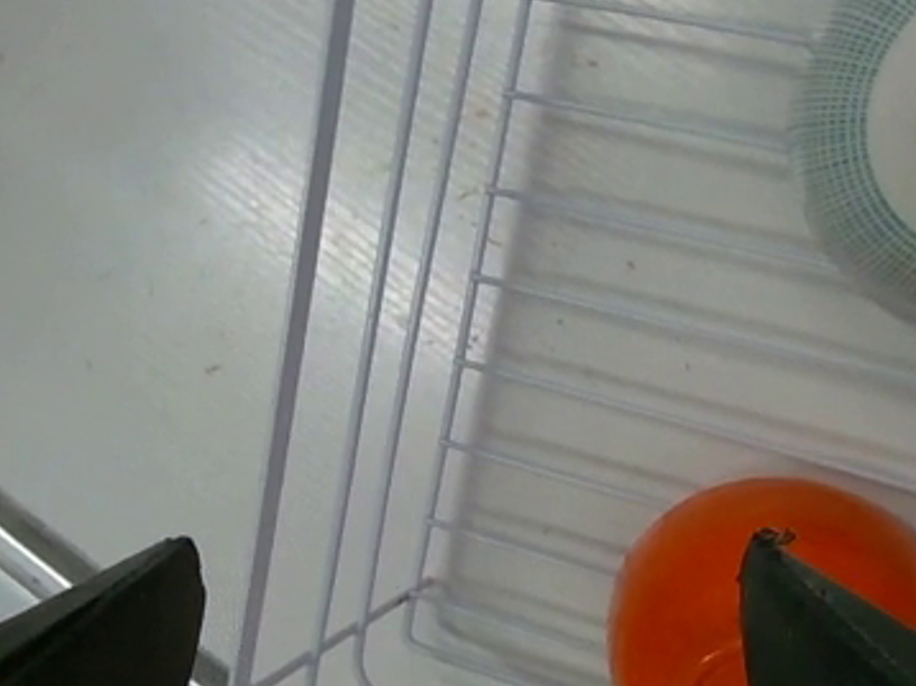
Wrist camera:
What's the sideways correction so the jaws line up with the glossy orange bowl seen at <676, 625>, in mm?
right 56 millimetres

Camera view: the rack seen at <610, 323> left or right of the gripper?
right

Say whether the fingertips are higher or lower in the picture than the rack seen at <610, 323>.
lower

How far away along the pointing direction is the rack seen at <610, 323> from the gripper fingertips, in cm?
17 centimetres

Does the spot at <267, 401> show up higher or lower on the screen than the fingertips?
higher

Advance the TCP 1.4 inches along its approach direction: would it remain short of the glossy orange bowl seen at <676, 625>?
yes

